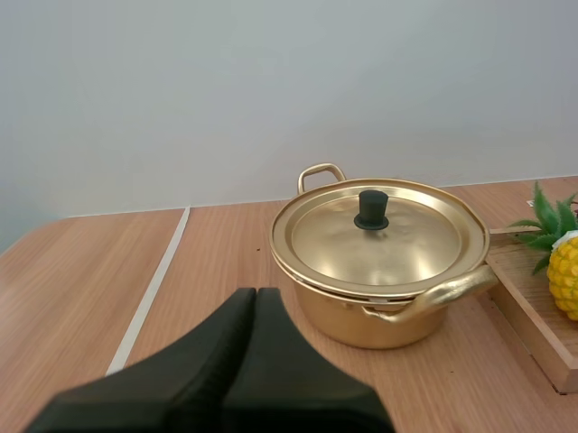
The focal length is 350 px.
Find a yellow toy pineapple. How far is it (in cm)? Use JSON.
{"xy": [564, 265], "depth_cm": 25.3}
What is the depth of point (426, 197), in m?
0.316
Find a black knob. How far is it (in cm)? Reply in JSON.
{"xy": [370, 210], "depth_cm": 26.8}
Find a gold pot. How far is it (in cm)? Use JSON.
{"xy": [379, 262], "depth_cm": 24.3}
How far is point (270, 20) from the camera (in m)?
0.385
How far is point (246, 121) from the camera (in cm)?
44.2
